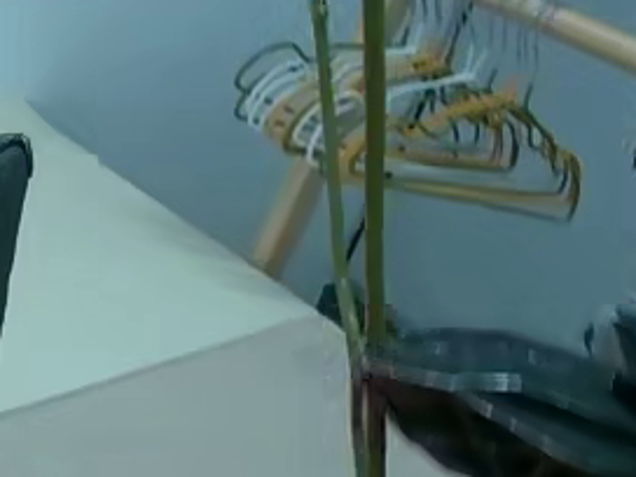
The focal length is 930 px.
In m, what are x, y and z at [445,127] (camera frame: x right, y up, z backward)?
(0.103, 0.091, -0.763)

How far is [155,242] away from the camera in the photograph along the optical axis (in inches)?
31.29

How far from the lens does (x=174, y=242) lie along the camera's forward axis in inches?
32.04

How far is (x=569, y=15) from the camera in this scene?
2.413 feet

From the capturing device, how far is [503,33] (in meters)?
0.77

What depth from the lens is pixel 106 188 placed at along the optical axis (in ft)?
2.80

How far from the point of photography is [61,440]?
0.47 m

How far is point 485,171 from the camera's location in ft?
2.69

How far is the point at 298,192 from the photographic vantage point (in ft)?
2.66

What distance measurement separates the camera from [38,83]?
872 millimetres

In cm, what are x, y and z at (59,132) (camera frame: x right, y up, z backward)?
(-26.5, 10.8, -93.0)

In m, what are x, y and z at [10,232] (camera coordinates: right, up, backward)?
(-0.034, 0.001, -0.100)
